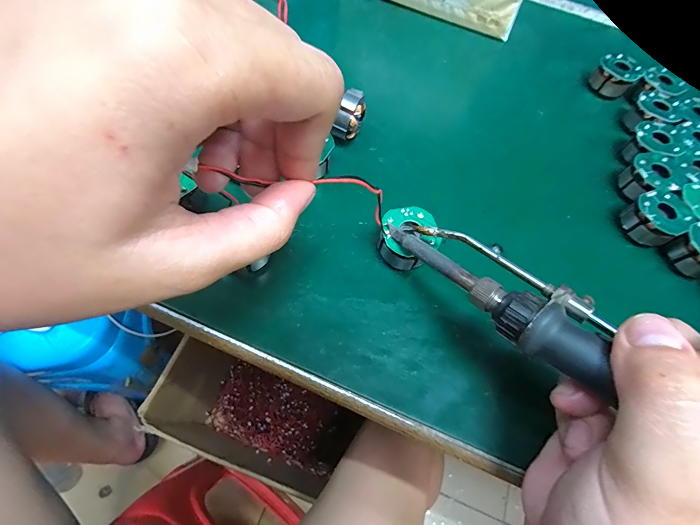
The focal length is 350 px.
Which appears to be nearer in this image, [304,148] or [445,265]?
[304,148]

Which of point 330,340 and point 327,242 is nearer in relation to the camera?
point 330,340

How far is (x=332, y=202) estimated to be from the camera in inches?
8.37

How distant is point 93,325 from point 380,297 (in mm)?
476

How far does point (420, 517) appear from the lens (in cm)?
36.7

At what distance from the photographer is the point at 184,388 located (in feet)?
2.071

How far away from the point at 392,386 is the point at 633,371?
9.4 cm

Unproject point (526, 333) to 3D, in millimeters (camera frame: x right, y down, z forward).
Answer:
(62, 25, 124)

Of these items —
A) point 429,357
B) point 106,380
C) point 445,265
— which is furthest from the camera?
point 106,380

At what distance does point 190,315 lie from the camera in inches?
6.76

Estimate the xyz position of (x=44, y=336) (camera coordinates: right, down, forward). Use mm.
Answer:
(-413, 100, 476)

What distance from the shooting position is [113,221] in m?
0.066

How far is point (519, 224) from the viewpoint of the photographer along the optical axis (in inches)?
8.80

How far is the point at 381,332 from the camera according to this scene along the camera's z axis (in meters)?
0.180

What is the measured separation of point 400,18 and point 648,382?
1.119 ft

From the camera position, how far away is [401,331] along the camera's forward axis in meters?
0.181

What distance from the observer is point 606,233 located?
22.4 cm

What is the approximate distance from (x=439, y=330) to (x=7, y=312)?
0.164 m

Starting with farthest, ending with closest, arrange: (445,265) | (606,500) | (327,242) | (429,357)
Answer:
(327,242)
(429,357)
(445,265)
(606,500)

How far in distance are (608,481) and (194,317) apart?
6.68 inches

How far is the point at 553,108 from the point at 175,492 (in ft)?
2.060

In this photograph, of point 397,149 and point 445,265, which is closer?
point 445,265

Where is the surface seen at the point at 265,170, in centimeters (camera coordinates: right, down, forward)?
(-2.8, -3.0, 11.6)
